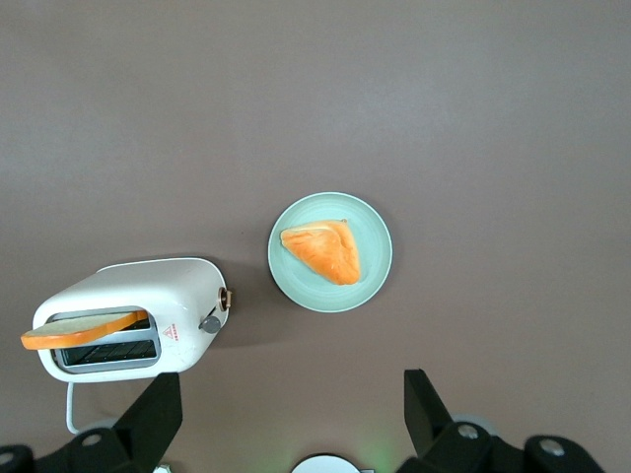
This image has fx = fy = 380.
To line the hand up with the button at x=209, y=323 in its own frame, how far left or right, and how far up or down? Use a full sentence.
To center the button at x=209, y=323 on the tool axis, the gripper moves 0.140 m to the left and 0.107 m down.
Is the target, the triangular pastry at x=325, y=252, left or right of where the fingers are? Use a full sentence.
Horizontally, the triangular pastry at x=325, y=252 is offset from the gripper to the right.
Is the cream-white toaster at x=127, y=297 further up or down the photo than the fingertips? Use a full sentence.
In the photo, the cream-white toaster at x=127, y=297 appears further up.
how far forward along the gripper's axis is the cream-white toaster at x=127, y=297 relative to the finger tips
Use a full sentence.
Looking down the gripper's axis, the fingertips are behind the cream-white toaster at x=127, y=297 by 0.326 m.
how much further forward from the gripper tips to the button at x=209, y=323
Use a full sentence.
In the gripper's forward direction, the gap from the tips to the button at x=209, y=323 measures 0.341 m.
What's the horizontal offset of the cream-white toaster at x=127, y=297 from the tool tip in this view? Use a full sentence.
Lining my fingers up with the cream-white toaster at x=127, y=297 takes a sideways move of 0.241 m to the left.
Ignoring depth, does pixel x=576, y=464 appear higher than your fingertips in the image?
No.
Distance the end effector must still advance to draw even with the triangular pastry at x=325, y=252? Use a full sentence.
The triangular pastry at x=325, y=252 lies ahead of the gripper tips, along the gripper axis, by 0.435 m.
